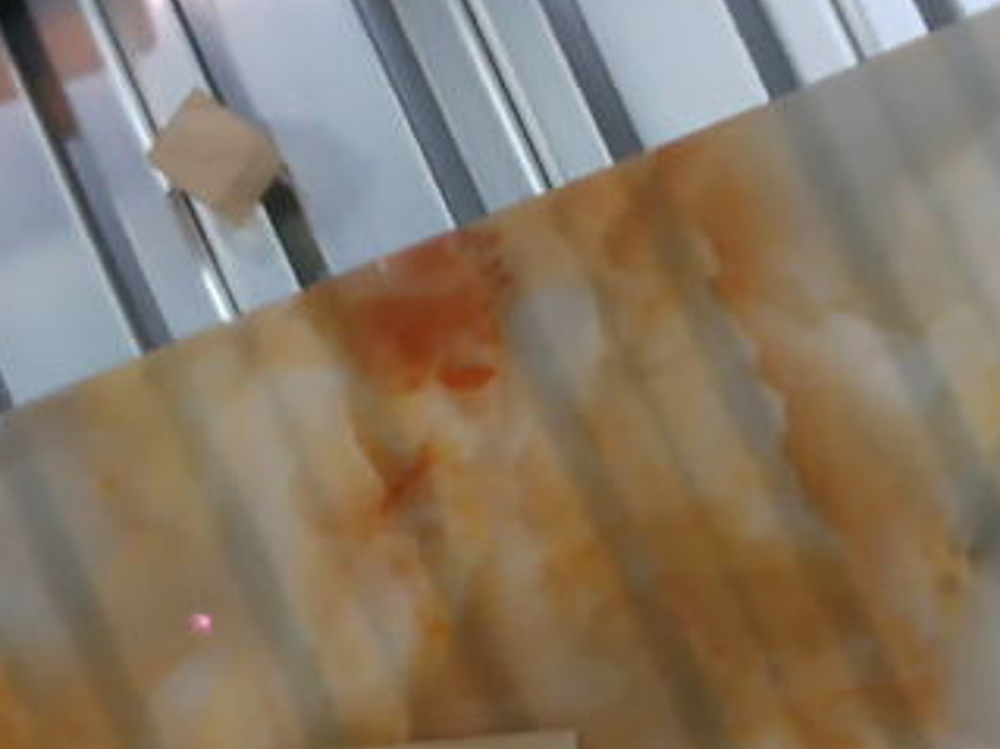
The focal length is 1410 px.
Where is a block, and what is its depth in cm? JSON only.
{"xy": [214, 155], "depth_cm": 31.7}
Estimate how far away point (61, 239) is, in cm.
33.6
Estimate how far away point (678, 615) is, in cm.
32.5
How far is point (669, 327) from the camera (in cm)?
33.0
